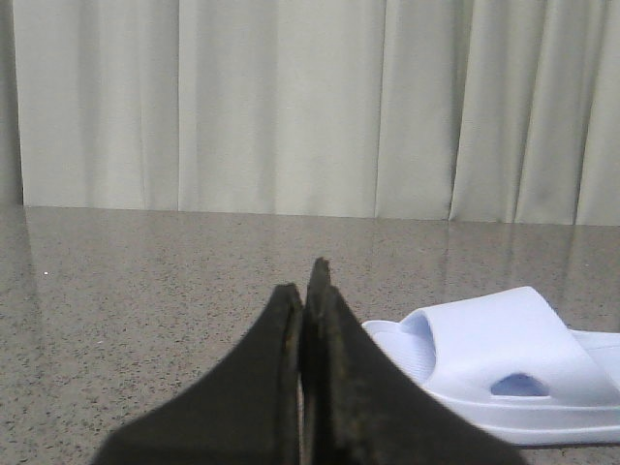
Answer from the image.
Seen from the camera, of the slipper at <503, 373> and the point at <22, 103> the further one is the point at <22, 103>.
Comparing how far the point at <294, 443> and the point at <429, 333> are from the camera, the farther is the point at <429, 333>.
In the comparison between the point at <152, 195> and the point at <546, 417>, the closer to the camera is the point at <546, 417>.
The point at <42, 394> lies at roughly 29.5 cm from the camera.
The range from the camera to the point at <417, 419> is 6.6 cm.
